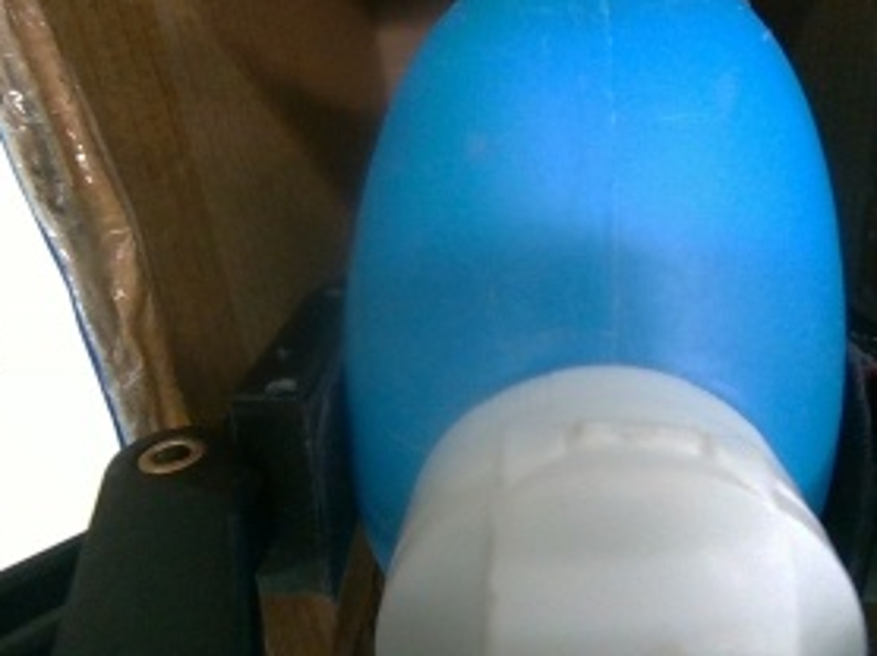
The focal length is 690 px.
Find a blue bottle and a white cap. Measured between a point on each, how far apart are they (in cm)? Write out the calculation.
Blue bottle: pixel (597, 228), depth ≈ 6.7 cm
White cap: pixel (613, 534), depth ≈ 5.2 cm
Gap across the image ≈ 2.4 cm
Depth gap = 6.7 - 5.2 = 1.5 cm
Total distance = √(gap across the image² + depth gap²) = √(2.4² + 1.5²) = 2.8 cm
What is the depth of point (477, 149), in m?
0.070
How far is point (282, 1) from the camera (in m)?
0.114
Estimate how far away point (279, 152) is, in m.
0.102
